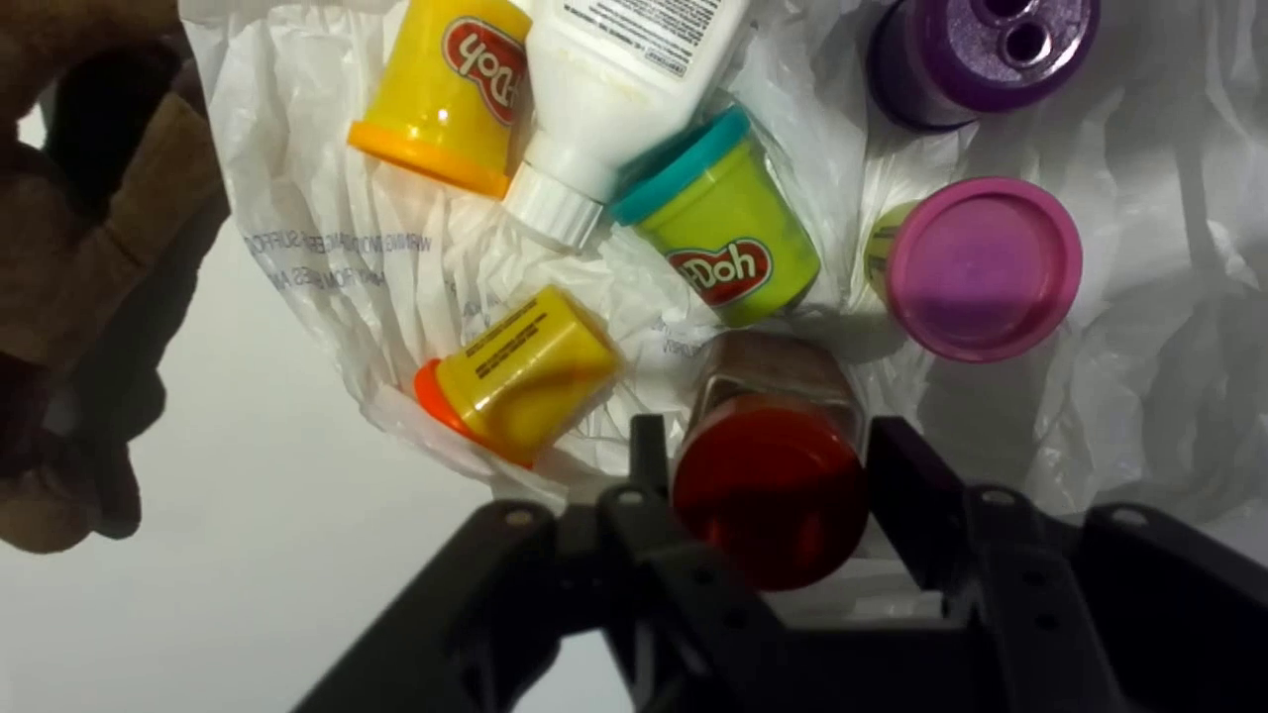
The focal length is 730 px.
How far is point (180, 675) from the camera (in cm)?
33.1
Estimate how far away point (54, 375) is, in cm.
24.7
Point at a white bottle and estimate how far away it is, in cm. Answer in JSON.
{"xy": [610, 114], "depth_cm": 21.8}
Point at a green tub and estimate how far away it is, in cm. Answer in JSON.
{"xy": [739, 224], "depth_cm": 21.5}
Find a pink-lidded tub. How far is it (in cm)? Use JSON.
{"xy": [980, 272], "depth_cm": 20.4}
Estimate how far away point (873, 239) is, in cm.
23.6
